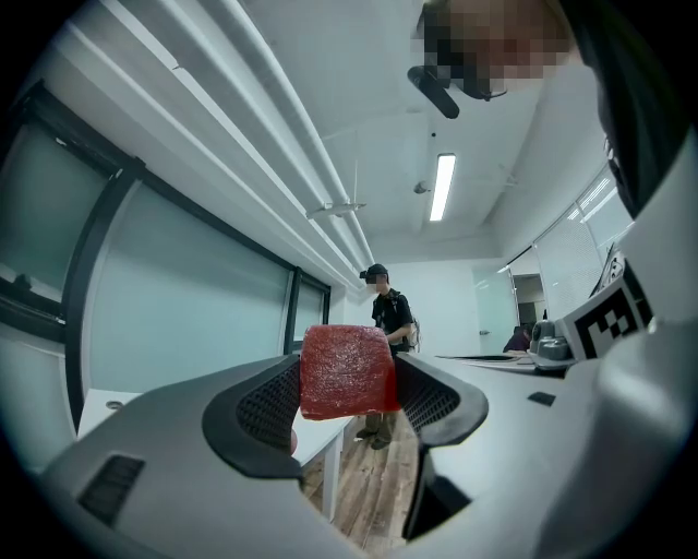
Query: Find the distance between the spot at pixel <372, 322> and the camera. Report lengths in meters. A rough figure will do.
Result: Maybe 3.33 meters.
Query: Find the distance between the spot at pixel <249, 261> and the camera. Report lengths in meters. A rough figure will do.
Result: Maybe 1.29 meters.
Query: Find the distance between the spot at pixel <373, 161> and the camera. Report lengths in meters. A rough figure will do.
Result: Maybe 2.03 meters.
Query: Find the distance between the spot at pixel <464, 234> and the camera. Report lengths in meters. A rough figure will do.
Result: Maybe 3.24 meters.
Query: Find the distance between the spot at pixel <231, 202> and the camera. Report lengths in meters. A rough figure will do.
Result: Maybe 0.80 meters.
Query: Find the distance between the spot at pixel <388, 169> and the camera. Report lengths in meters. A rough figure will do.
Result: Maybe 2.16 meters.
